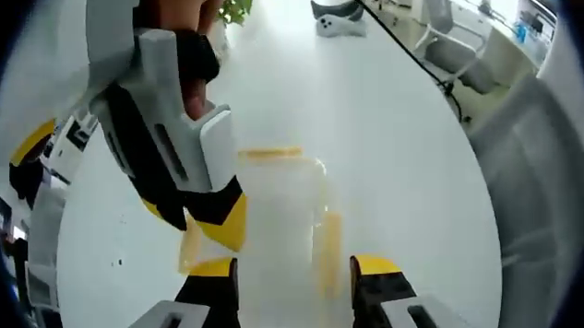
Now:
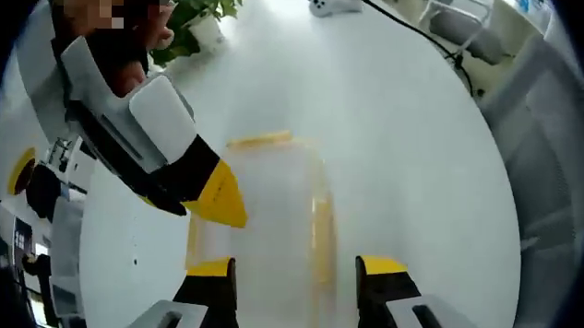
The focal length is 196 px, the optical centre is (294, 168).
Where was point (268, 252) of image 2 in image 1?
[271, 260]
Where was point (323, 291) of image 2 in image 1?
[326, 297]
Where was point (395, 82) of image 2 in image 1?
[395, 107]
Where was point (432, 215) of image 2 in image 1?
[425, 227]
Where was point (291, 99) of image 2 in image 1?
[297, 113]
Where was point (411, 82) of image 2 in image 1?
[409, 108]
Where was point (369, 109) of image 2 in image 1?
[371, 130]
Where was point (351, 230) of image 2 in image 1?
[354, 240]
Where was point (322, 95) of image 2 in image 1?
[327, 113]
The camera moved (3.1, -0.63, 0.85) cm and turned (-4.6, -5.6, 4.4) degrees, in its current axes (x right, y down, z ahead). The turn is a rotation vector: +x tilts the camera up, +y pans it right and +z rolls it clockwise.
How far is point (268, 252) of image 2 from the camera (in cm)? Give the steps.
Same point in image 1: (271, 260)
Lens distortion: too large to triangulate
Depth by eye: about 20.1 cm
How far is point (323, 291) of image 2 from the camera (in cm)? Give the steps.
Same point in image 1: (326, 297)
Lens distortion: too large to triangulate
Depth by eye: about 16.7 cm
